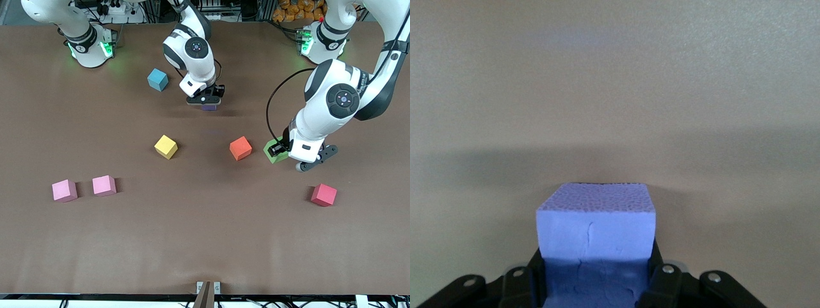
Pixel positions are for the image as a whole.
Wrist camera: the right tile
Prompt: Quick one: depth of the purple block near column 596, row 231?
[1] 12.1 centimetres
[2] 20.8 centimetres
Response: 1

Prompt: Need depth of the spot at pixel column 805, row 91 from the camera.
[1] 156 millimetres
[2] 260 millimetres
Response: 1

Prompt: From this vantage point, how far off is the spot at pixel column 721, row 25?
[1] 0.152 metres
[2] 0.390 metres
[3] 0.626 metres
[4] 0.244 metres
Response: 1

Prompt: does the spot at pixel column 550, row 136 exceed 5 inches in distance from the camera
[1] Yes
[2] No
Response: 1

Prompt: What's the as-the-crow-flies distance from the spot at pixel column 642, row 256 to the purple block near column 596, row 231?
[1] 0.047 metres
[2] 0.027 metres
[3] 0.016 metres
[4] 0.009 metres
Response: 2

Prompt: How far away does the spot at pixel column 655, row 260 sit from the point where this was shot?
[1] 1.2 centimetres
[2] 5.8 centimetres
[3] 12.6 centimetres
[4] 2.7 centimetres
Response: 3

